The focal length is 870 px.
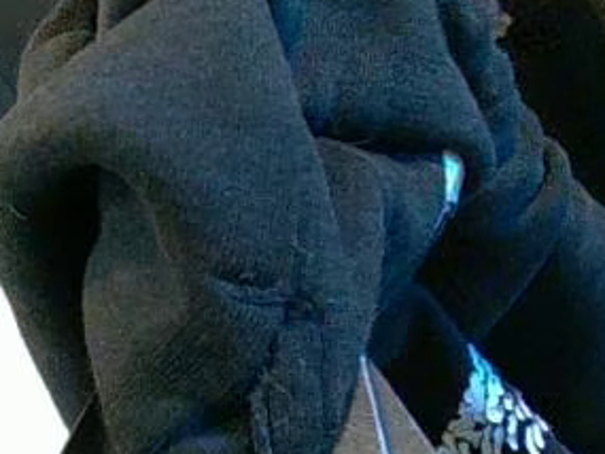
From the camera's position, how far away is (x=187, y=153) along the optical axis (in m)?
0.07

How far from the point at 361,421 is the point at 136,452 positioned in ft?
0.07

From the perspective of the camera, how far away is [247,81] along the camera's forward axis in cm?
7.3

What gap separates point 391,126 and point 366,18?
15 millimetres

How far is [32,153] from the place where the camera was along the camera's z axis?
0.240 feet

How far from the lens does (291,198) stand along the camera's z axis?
0.233 feet

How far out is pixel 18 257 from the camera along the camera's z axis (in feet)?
0.27

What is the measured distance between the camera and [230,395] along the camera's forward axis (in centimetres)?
6.8

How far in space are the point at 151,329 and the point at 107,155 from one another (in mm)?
15

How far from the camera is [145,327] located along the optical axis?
0.227ft

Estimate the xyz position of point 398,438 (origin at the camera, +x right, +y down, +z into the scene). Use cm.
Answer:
(0.8, 1.8, 7.8)

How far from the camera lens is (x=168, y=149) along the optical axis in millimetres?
67

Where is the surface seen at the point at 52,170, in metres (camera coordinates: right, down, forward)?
(-0.022, -0.005, 0.073)

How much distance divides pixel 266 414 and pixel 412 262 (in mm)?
42

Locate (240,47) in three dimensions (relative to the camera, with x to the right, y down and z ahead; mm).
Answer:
(-5, -16, 75)

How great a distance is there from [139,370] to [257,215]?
1.6cm

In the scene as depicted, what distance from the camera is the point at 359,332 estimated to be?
7.4 cm
